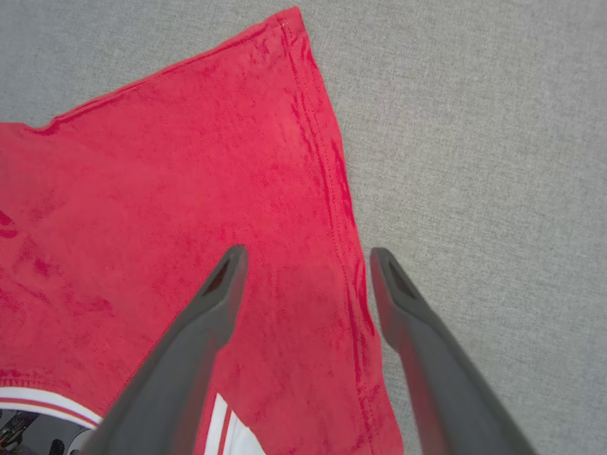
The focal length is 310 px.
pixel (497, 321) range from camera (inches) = 7.4
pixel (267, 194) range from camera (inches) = 8.1
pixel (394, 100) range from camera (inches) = 8.0
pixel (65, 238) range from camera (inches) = 7.9
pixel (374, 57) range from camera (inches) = 8.2
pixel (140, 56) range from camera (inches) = 8.7
